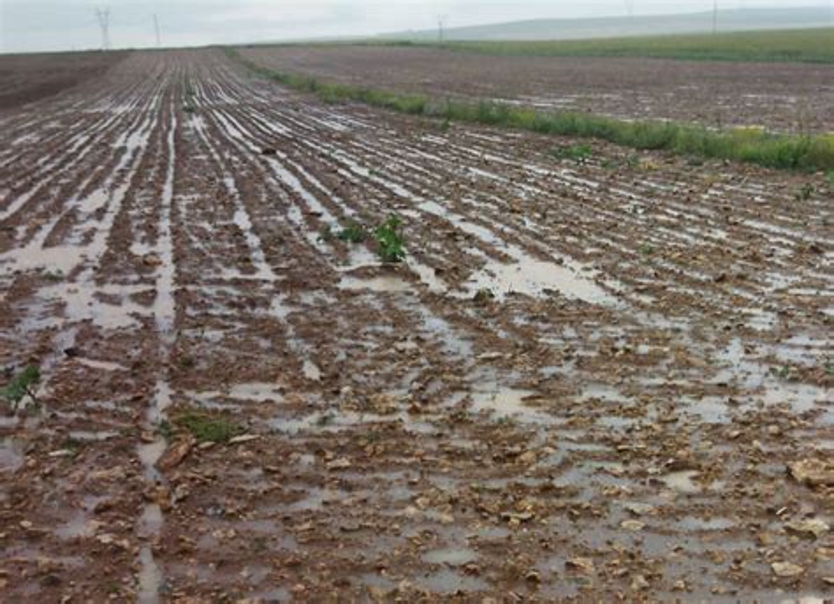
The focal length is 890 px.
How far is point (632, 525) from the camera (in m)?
4.812
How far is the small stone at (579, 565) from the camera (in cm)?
446.9
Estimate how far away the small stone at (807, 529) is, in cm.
474.2
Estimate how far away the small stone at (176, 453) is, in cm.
571.1
